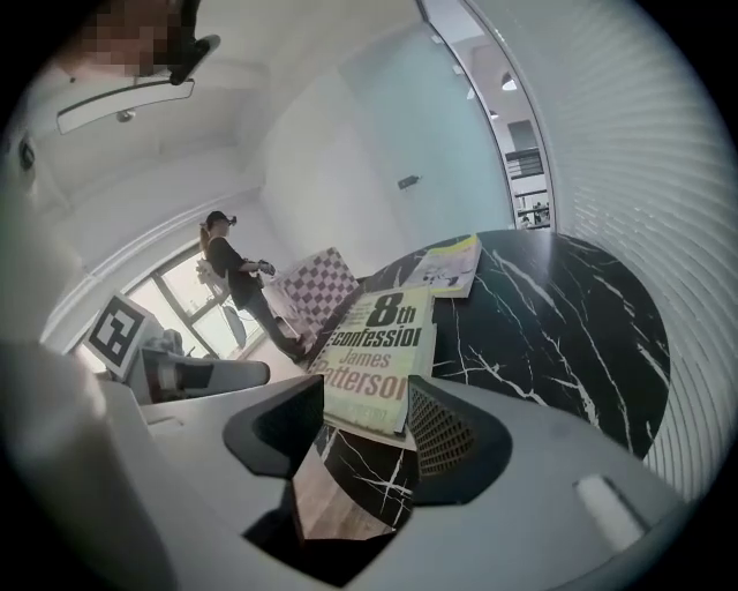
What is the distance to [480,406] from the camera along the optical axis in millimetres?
60

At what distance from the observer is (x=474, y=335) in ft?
0.867

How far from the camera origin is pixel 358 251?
2.032 m

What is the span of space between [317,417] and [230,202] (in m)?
3.531

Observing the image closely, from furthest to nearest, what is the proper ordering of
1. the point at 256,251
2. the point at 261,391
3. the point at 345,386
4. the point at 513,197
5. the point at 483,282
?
the point at 256,251
the point at 513,197
the point at 483,282
the point at 345,386
the point at 261,391

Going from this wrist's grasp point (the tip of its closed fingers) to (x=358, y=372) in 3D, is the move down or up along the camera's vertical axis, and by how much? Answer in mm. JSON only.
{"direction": "down", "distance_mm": 57}

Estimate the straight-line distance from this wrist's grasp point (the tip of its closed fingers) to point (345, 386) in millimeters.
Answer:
129

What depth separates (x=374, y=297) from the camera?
38.5 cm

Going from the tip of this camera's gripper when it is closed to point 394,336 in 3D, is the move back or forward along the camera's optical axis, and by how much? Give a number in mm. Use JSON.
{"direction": "forward", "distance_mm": 143}

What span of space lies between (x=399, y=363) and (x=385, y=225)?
1803 mm

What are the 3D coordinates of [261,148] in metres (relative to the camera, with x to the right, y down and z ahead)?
(-1.486, -1.970, 1.757)

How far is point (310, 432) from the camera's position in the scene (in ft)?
0.285

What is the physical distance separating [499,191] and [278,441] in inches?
82.12

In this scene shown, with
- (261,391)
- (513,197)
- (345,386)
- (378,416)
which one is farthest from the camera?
(513,197)

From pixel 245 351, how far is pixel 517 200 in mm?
4146

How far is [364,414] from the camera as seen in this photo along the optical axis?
0.542ft

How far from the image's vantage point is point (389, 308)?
31.7cm

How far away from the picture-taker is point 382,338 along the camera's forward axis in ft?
0.848

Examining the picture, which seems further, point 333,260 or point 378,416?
point 333,260

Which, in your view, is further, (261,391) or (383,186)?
(383,186)

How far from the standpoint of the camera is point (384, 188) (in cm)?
164.9

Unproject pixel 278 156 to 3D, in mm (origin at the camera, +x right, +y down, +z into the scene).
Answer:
(-1168, -1739, 1756)

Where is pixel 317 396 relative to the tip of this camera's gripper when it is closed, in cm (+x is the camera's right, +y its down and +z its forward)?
(-2.5, 1.2, -1.1)

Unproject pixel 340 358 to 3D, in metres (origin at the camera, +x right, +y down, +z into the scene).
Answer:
(-0.045, 0.106, 0.264)

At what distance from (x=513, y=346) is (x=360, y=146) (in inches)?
81.72

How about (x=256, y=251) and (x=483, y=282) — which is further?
(x=256, y=251)

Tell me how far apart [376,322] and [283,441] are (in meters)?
0.243
